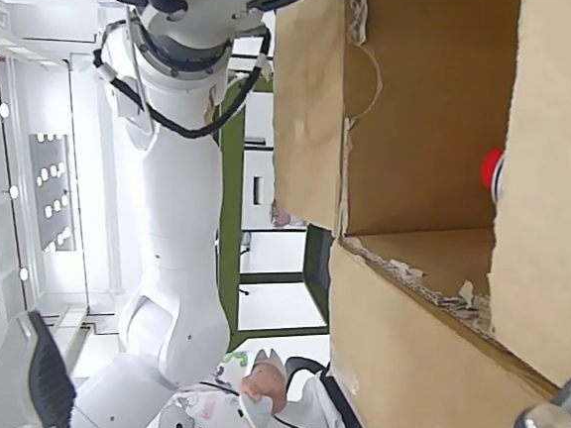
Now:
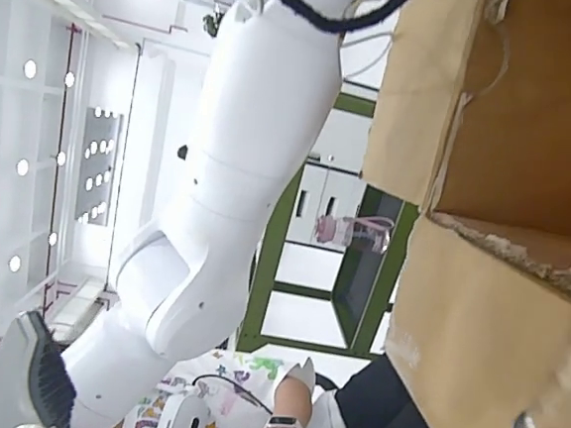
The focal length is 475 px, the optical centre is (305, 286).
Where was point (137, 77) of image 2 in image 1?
[72, 94]
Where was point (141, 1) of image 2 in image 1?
[59, 16]
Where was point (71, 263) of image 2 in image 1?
[48, 293]
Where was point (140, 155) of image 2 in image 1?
[93, 172]
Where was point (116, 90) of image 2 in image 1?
[54, 111]
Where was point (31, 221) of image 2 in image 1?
out of view
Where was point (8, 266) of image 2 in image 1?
out of view
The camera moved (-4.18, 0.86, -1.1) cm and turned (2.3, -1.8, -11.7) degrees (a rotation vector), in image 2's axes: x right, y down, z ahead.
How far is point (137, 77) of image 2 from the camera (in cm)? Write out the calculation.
Match in image 1: (72, 94)
Lens distortion: small
Without the rotation = (72, 94) rotated by (-2.3, 1.8, 11.7) degrees = (134, 78)
Disparity in x = 134 − 137 = -3 px, too small to triangulate
Estimated depth ≈ 712.8 cm
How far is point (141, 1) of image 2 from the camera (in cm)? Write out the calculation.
Match in image 1: (59, 16)
Lens distortion: too large to triangulate
Estimated depth ≈ 662.4 cm
